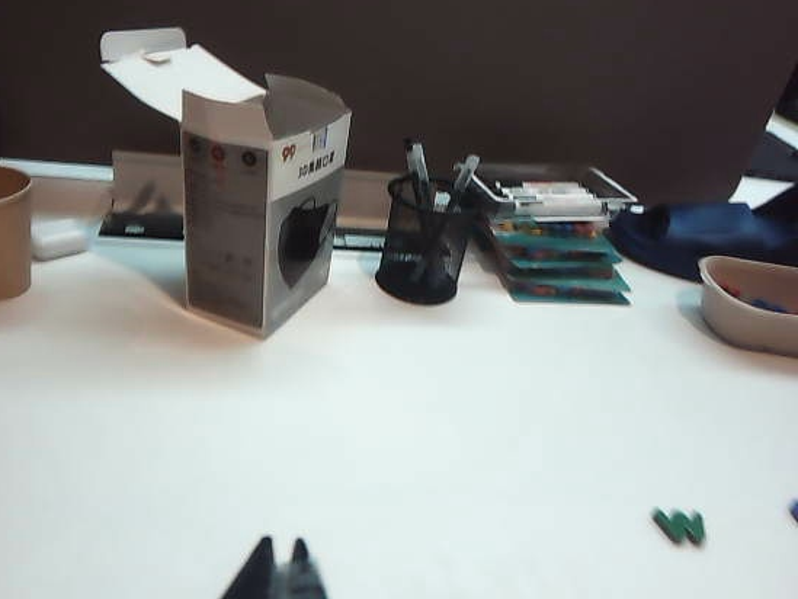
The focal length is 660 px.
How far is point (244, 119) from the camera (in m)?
0.463
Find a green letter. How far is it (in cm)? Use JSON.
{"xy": [679, 527], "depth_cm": 42.6}
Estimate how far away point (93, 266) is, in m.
0.617
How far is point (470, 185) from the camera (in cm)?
69.6
